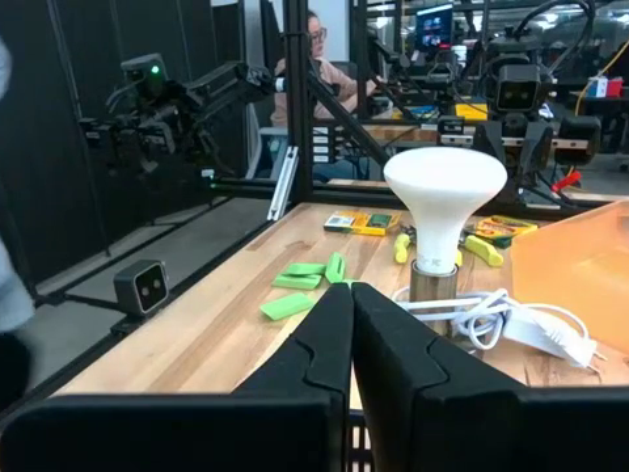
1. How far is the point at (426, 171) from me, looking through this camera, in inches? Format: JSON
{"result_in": 12.7}
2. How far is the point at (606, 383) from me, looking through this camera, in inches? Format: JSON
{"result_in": 13.2}
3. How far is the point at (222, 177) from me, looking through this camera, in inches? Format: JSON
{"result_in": 36.2}
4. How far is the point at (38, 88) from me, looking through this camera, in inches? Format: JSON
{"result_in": 85.3}
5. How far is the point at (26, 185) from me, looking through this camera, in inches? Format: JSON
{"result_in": 85.5}
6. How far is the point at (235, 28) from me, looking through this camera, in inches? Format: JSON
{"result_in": 135.7}
